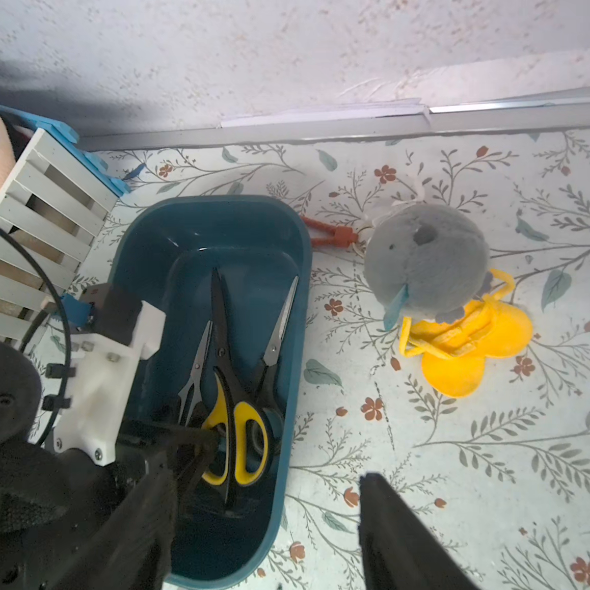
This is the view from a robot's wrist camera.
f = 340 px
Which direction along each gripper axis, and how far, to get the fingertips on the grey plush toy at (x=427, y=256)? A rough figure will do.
4 inches to the right, 1 inch up, 5 inches forward
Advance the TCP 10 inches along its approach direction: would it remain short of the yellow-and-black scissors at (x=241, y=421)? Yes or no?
No
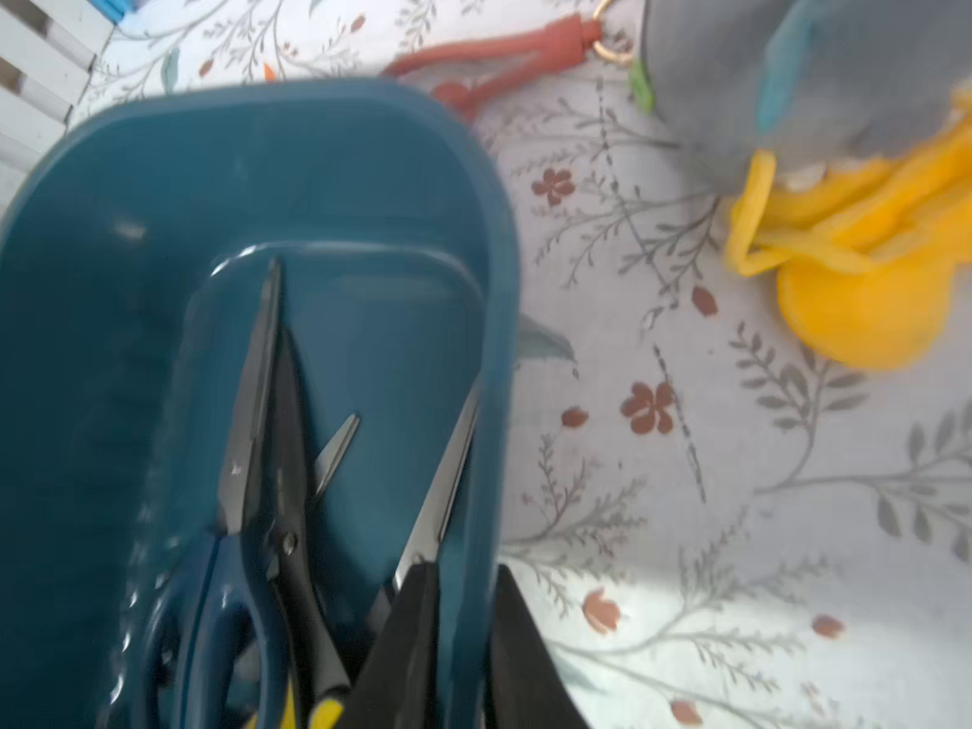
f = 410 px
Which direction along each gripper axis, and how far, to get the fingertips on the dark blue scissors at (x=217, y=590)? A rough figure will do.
3 inches to the left, 2 inches down, 1 inch forward
